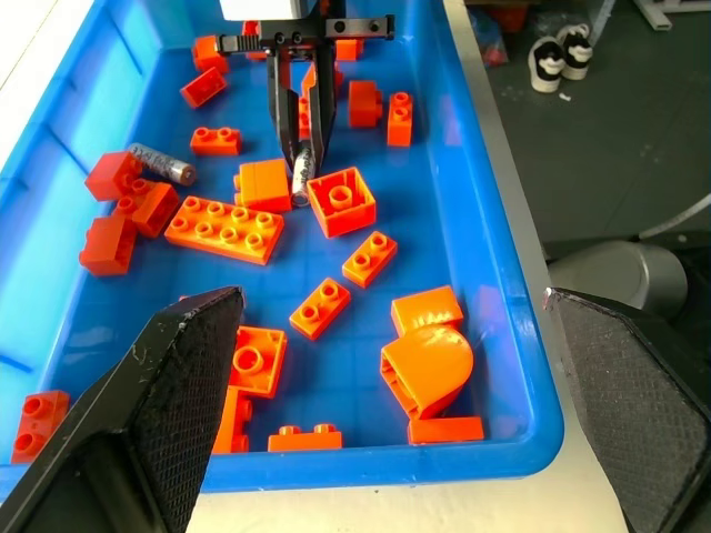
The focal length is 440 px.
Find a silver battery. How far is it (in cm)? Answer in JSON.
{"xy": [169, 167], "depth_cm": 25.5}
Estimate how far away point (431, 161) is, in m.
0.269
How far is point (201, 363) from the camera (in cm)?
7.5
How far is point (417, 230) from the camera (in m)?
0.244
